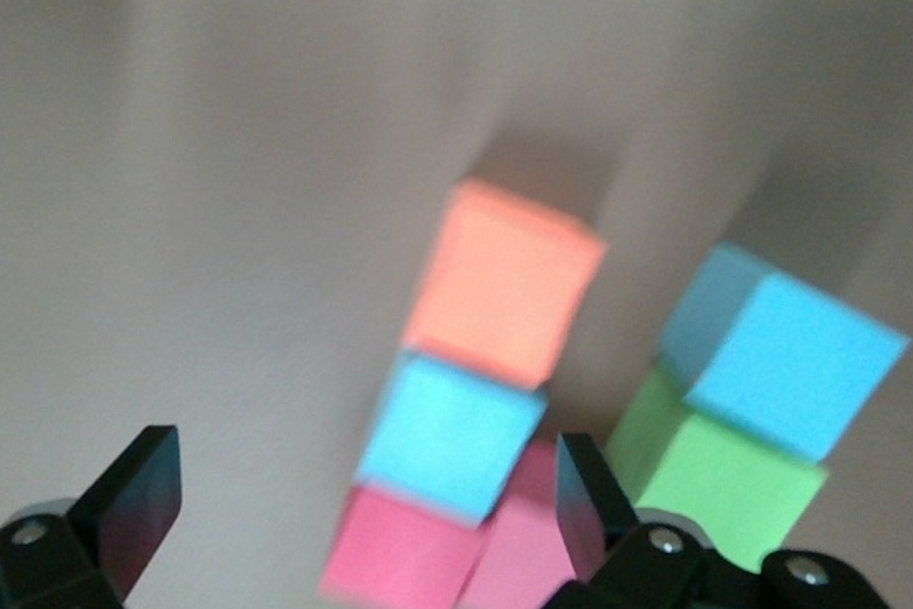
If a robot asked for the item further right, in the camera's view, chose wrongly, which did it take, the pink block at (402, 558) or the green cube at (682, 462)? The pink block
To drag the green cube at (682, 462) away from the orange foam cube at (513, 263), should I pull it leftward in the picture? No
